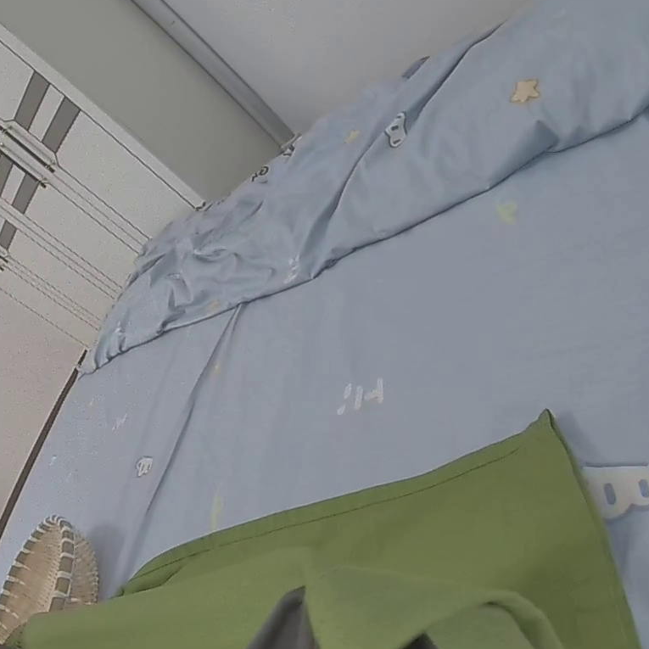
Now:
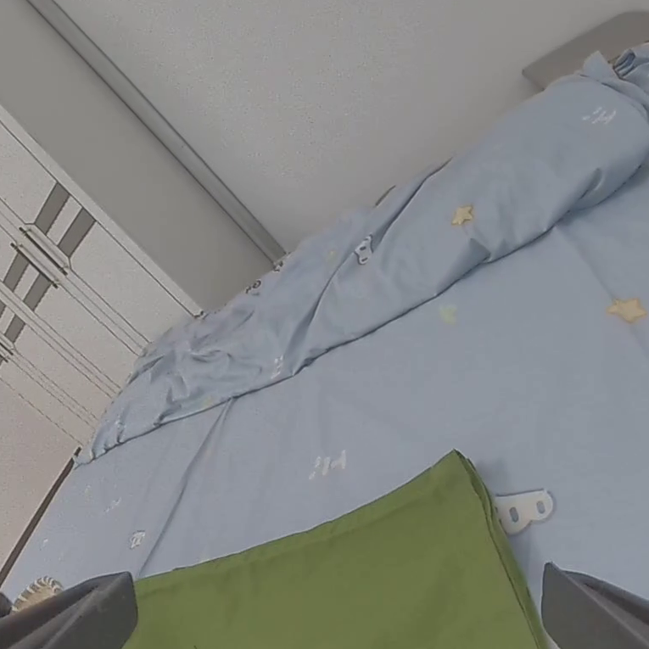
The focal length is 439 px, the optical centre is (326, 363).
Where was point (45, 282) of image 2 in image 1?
[32, 183]
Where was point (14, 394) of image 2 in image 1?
[14, 301]
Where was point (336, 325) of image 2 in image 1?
[363, 220]
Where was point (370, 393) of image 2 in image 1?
[410, 307]
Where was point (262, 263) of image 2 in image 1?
[269, 146]
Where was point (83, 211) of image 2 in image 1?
[66, 101]
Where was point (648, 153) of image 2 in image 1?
out of view
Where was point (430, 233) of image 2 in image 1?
[483, 112]
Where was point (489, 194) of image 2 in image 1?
[559, 68]
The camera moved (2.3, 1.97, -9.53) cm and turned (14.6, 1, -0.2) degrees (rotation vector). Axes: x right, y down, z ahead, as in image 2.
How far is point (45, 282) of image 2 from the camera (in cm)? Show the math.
Match in image 1: (32, 183)
Lens distortion: too large to triangulate
Depth: about 154.1 cm
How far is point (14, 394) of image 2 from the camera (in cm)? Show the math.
Match in image 1: (14, 301)
Lens distortion: too large to triangulate
Depth: about 222.8 cm
